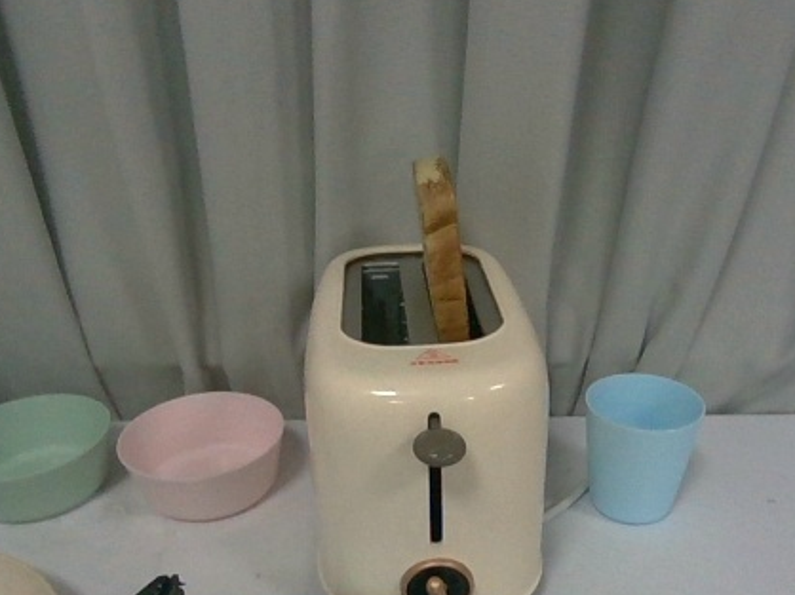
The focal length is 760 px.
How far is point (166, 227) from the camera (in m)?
0.519
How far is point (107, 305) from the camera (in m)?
0.570
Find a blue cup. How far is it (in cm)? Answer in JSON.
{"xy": [655, 434], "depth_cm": 46.0}
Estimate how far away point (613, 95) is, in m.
0.482
